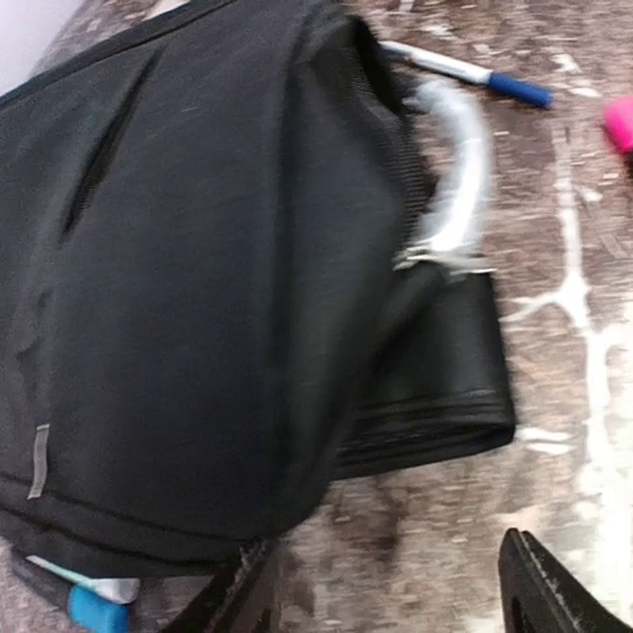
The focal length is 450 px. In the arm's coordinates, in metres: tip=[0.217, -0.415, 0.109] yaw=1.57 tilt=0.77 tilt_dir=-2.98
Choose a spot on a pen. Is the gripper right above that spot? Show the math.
Pen: at (458, 69)
Where the gripper would land: (426, 516)
Offset right in the image ≈ 0.035 m
Offset up in the image ≈ 0.241 m
Image right, in the arm's axes = (cos(yaw), sin(yaw)) = (cos(1.57), sin(1.57)) = (0.001, 1.000)
Image up, in the arm's axes = (-sin(yaw), cos(yaw)) = (-1.000, 0.001)
Move = offset right × image right + offset up × image up = 0.035 × (0.001, 1.000) + 0.241 × (-1.000, 0.001) = (-0.241, 0.035) m
Goal = tip + move = (0.217, -0.415) + (-0.241, 0.035) = (-0.024, -0.380) m
Distance to move = √((-0.241)² + 0.035²) = 0.244 m
Lined up (within 0.02 m)? 0.244 ≥ 0.02, so no
